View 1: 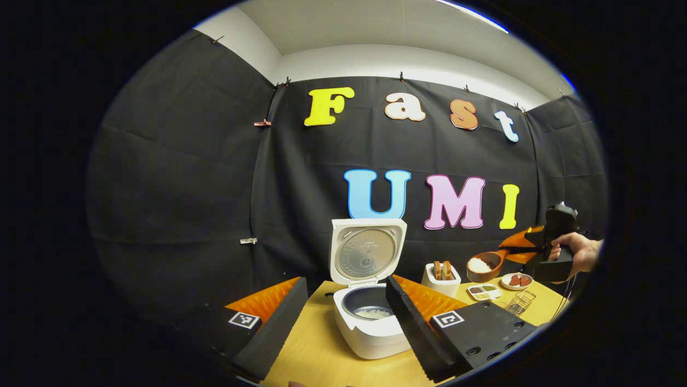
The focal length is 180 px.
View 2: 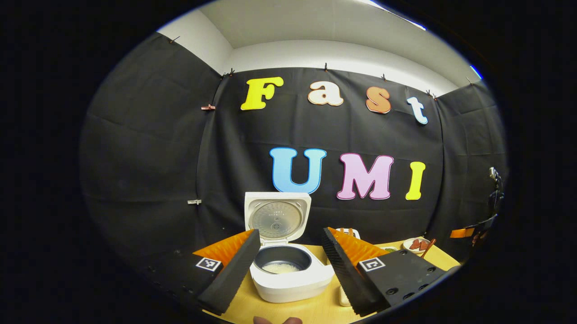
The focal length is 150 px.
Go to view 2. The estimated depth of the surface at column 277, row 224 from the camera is 50.2 cm.
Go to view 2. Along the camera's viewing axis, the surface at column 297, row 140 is 83.0 cm out.
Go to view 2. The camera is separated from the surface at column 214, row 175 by 87.3 cm.
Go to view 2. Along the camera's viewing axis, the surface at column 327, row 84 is 83.7 cm out.
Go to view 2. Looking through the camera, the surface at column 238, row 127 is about 89.1 cm away.
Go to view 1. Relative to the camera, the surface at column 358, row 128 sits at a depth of 87.9 cm.
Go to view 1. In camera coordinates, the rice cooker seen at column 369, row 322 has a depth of 26.9 cm.
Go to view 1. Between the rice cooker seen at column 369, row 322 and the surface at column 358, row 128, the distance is 92.6 cm.
